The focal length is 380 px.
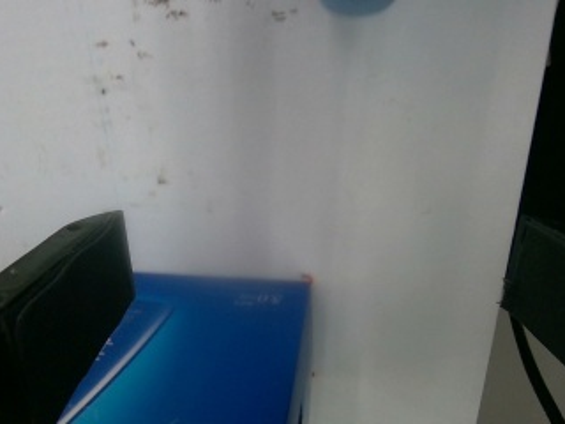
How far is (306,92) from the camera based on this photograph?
0.846 feet

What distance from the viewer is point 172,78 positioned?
0.877 feet

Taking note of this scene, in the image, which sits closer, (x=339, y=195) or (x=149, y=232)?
(x=339, y=195)

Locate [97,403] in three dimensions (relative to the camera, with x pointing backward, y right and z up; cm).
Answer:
(-19.4, -9.4, -9.8)

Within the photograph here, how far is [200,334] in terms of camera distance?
0.246 meters

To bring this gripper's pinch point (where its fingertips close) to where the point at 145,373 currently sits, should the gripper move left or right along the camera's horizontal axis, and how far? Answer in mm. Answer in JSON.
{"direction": "left", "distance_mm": 86}

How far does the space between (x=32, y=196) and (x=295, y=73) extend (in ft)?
0.785

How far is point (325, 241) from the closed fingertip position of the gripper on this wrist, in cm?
18.0

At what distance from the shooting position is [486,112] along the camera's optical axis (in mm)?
247

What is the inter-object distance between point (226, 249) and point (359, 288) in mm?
109

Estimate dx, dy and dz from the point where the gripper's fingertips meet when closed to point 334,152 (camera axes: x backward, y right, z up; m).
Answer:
(-0.155, 0.028, 0.049)

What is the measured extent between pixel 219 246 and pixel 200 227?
22 mm

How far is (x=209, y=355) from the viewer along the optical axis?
0.747 feet

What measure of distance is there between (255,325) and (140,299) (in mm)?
94

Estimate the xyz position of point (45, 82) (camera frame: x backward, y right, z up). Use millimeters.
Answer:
(-281, -176, 96)

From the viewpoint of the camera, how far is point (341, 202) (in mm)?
280

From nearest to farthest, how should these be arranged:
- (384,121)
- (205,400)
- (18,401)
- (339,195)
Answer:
(18,401)
(205,400)
(384,121)
(339,195)

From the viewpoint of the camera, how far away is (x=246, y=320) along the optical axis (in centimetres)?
26.0

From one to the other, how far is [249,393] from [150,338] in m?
0.080

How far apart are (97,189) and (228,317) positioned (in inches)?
5.85

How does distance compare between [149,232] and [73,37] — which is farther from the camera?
[149,232]

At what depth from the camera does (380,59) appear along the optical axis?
24.5 cm

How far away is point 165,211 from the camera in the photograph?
0.303 meters

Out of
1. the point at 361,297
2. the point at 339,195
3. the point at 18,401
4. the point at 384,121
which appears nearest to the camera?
the point at 18,401

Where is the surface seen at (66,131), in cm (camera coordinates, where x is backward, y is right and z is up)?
(-29.2, -16.6, 6.2)

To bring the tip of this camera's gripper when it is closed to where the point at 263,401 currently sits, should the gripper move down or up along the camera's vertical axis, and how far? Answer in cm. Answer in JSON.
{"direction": "down", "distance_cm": 9.0}
